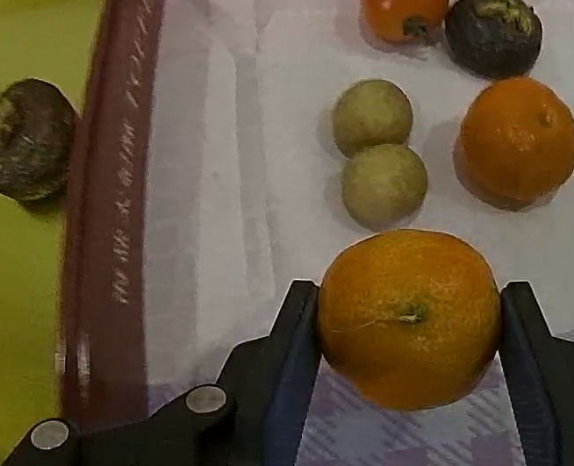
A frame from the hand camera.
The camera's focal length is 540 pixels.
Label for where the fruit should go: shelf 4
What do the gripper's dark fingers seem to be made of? Black plastic or rubber
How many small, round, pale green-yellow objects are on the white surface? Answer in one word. Two
Checking: how far is the dark fruit at <28, 142> from my camera right now (mm)? Digits only. 162
Tell me the distance from the viewpoint to pixel <489, 432>. Give it in mm. Digits only. 146
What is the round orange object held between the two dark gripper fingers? It looks like a mandarin or a similar citrus fruit.
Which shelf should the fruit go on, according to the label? Shelf 4
